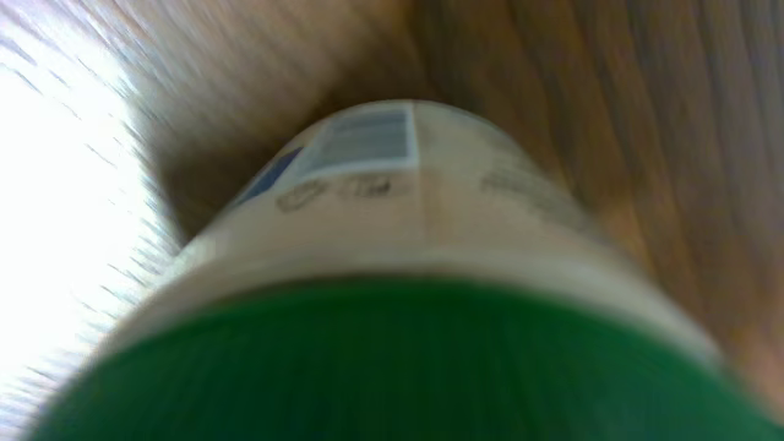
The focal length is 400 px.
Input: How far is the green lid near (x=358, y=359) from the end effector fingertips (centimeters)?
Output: It measures 4.7 centimeters.
